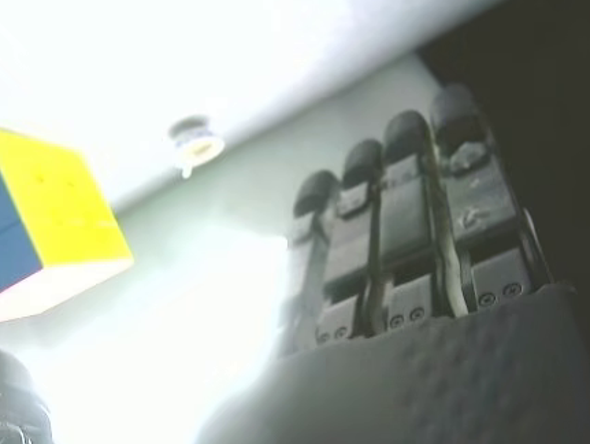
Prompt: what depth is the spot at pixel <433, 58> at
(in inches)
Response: 19 in

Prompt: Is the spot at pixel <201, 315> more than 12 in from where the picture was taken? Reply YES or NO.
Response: YES

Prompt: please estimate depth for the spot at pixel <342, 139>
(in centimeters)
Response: 48 cm

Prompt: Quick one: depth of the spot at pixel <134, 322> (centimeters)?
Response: 50 cm

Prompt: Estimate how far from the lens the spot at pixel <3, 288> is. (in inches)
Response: 10 in

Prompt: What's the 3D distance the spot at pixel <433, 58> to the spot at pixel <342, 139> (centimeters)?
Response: 13 cm

